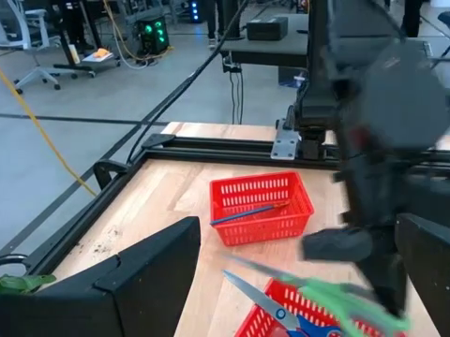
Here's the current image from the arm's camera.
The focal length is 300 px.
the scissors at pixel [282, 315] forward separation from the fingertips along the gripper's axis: 15.9 centimetres
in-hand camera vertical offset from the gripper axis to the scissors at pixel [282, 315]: down by 20.3 centimetres
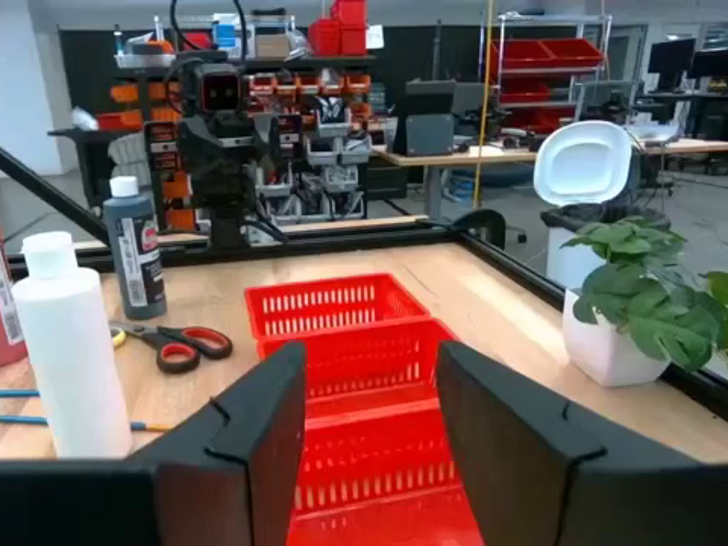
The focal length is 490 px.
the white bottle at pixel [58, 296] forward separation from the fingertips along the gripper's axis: 16.9 centimetres
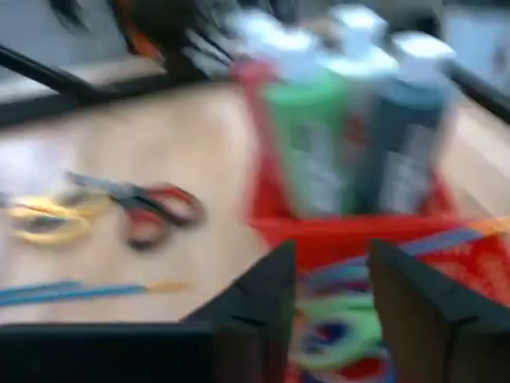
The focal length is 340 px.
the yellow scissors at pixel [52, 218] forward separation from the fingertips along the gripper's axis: 20.5 centimetres
